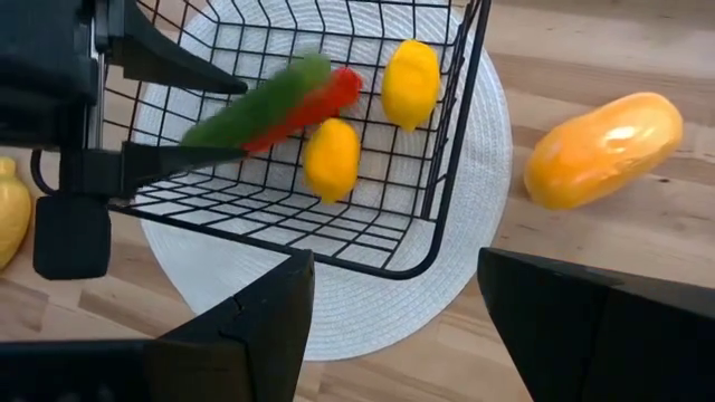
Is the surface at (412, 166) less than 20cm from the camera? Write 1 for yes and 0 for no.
0

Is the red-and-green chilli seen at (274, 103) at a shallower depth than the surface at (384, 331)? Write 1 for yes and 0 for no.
1

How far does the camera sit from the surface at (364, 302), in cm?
32.3cm.

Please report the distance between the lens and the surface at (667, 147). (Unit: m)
0.240m.

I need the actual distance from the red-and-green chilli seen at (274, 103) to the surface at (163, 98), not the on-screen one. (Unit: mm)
183mm.

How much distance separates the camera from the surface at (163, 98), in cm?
37.7cm.

